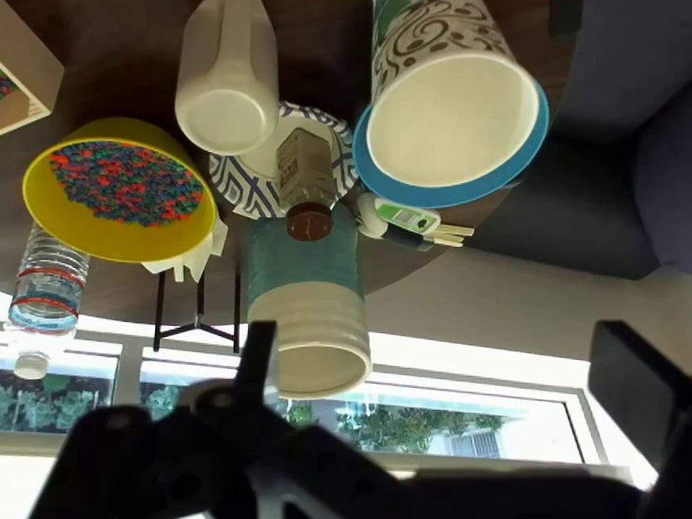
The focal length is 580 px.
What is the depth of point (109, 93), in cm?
53.0
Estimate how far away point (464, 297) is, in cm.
149.9
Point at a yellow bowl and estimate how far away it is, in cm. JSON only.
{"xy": [117, 242], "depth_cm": 62.5}
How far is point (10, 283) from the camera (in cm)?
74.8
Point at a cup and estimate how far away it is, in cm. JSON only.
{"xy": [304, 289], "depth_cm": 57.4}
